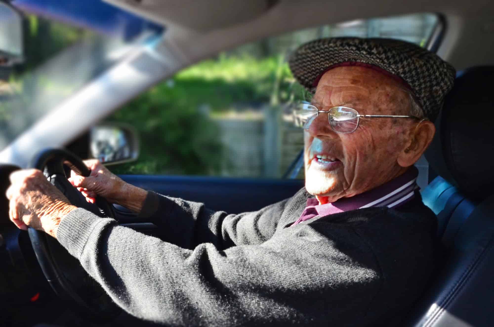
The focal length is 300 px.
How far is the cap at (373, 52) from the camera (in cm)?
53.0
